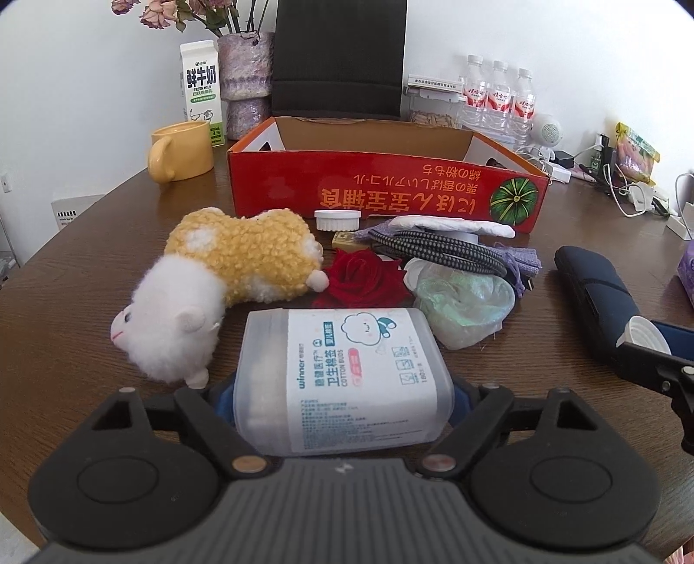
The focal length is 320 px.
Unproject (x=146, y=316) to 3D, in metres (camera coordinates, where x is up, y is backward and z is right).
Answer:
(-0.013, -0.140, -0.099)

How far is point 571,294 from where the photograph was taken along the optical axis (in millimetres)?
221

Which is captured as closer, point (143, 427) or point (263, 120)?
point (143, 427)

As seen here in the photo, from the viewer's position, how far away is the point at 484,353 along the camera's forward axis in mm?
187

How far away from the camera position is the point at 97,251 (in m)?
0.264

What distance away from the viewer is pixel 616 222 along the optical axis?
0.408 metres

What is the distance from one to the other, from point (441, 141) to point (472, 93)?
239 millimetres

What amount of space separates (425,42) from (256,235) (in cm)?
66.6

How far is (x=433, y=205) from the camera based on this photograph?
30.3 cm

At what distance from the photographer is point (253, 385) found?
111 mm

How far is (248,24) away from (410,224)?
22.34 inches

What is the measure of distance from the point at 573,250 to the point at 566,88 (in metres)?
0.638

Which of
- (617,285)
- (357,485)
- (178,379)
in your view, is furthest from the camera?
(617,285)

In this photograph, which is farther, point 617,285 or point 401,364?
point 617,285

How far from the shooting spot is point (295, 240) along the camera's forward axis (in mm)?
184

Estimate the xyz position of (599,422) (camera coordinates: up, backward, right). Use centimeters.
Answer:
(-3.7, -6.4, 7.1)

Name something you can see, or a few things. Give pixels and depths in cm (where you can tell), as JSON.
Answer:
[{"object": "cotton bud box", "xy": [343, 373], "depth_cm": 11.7}, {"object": "striped cord", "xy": [447, 252]}, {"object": "red cardboard box", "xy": [391, 195], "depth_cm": 29.6}, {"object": "crumpled greenish bag", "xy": [464, 304], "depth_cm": 16.2}, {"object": "plush toy", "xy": [226, 278], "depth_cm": 17.6}]

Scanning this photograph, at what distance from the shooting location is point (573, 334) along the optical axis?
20.0 cm
